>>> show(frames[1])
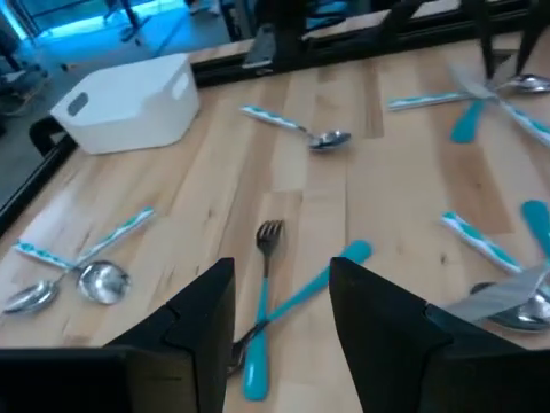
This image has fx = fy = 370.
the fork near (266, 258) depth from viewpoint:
33.5 centimeters
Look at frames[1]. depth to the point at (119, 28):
427.8 centimeters
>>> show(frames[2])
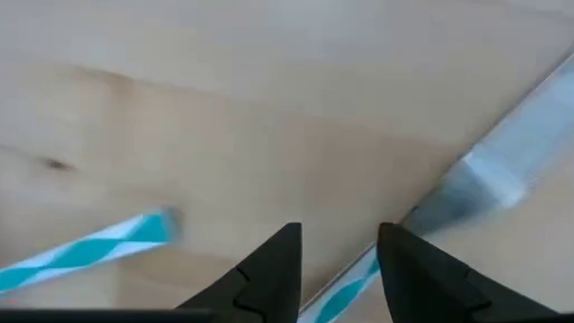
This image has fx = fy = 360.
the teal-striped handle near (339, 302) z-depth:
11.9 centimeters
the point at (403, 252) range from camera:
8.4 centimeters
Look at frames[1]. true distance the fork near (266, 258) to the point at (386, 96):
29.0 centimeters
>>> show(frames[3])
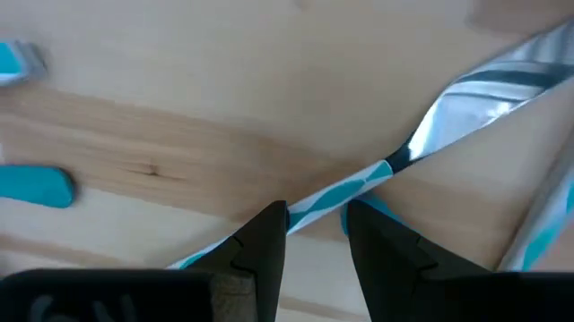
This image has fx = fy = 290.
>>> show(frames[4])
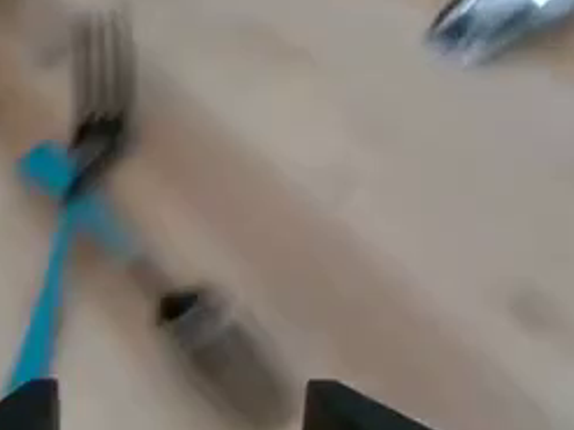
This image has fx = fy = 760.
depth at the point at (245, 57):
33.0 centimeters
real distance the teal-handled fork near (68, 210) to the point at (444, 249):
14.1 centimeters
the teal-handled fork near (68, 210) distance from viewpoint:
29.3 centimeters
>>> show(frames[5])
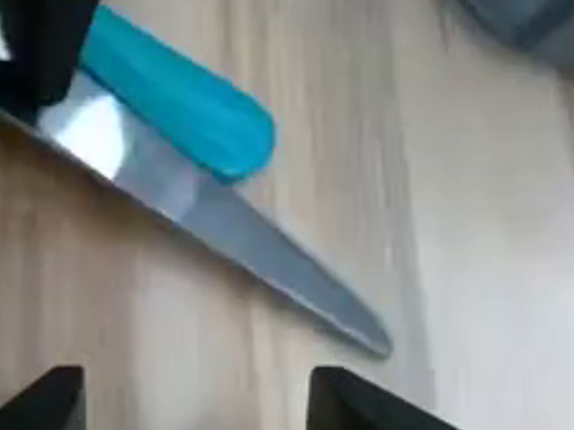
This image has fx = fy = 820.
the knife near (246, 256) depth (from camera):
13.2 centimeters
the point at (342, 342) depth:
13.9 centimeters
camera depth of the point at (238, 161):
13.9 centimeters
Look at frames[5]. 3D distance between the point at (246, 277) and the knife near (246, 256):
0.4 centimeters
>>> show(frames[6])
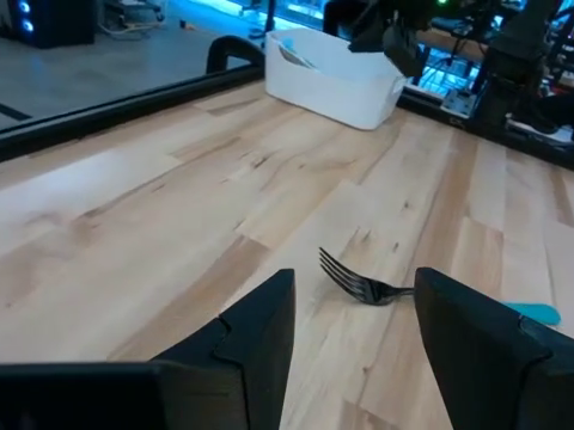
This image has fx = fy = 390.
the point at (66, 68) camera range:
266.8 centimeters
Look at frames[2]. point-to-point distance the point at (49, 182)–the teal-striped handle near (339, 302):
10.5 centimeters
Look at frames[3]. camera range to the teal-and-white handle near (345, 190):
10.4 centimeters
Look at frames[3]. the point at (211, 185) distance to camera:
11.1 centimeters
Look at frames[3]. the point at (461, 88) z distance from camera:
9.3 centimeters
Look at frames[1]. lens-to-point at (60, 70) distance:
374.4 centimeters
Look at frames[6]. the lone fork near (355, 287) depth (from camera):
27.6 centimeters
